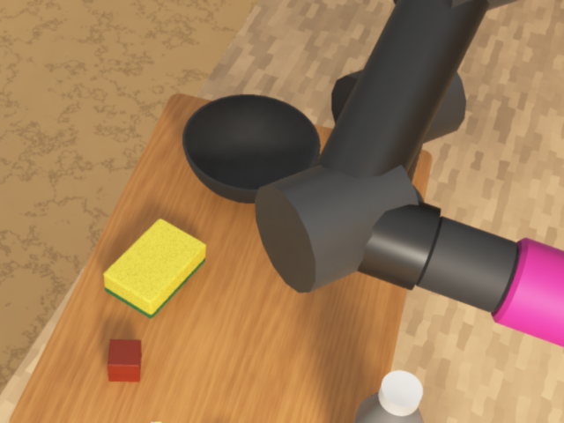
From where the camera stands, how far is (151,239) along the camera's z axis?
0.933 m

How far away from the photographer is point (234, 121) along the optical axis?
105.6 centimetres

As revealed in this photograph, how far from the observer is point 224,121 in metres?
1.051

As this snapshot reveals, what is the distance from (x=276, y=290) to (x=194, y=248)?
0.092 m

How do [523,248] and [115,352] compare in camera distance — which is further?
[115,352]

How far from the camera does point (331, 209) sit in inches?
26.00

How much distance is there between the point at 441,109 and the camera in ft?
2.809

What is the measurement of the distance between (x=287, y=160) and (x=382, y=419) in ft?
1.358

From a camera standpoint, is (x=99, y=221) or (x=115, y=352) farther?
(x=99, y=221)

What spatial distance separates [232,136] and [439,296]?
0.962 ft

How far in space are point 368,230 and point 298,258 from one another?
0.179 feet

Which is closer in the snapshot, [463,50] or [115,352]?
[463,50]

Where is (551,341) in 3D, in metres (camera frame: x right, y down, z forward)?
(0.195, 0.094, 0.687)

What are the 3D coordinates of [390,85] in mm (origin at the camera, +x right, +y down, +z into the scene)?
(79, -92, 688)

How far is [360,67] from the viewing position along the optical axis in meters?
1.184

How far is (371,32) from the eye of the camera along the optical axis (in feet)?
4.050

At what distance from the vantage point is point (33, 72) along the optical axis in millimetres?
2207
